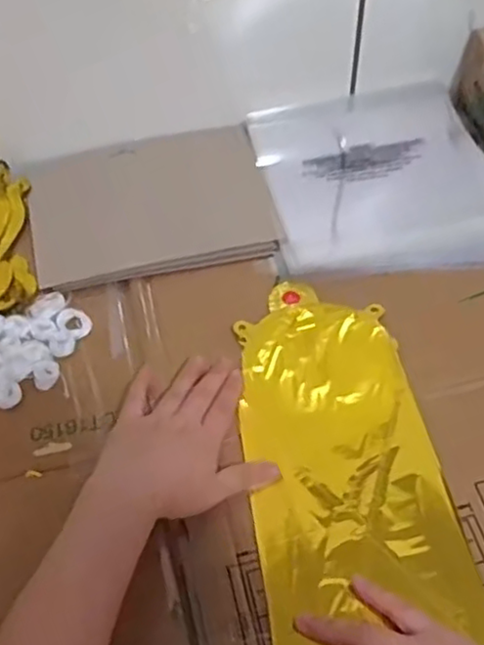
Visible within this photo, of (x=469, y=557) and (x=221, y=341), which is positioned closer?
(x=469, y=557)

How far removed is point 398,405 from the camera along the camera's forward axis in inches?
19.52

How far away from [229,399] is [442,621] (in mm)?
212

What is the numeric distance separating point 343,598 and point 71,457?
0.705ft

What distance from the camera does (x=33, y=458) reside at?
0.48 metres

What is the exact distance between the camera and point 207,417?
1.594 feet

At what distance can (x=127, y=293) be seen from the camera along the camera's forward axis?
0.58 m

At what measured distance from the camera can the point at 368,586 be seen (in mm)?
414

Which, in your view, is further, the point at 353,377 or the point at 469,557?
the point at 353,377

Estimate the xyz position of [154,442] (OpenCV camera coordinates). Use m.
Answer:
(-0.061, 0.083, 0.456)

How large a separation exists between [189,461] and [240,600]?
9.8 cm

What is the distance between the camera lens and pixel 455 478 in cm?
46.2

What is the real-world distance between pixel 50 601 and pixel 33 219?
14.93 inches

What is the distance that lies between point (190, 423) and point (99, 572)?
0.448 feet

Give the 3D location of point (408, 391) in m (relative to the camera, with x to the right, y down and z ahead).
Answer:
(0.124, 0.052, 0.501)

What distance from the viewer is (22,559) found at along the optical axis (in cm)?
43.5

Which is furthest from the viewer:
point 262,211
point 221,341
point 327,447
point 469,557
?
point 262,211

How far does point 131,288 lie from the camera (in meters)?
0.58

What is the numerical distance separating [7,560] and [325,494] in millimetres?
220

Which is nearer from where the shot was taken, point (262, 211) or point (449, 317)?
point (449, 317)

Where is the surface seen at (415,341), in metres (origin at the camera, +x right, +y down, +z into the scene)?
(0.136, 0.016, 0.533)

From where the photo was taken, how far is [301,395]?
509 millimetres

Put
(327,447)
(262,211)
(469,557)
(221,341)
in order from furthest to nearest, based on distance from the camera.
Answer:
(262,211) → (221,341) → (327,447) → (469,557)
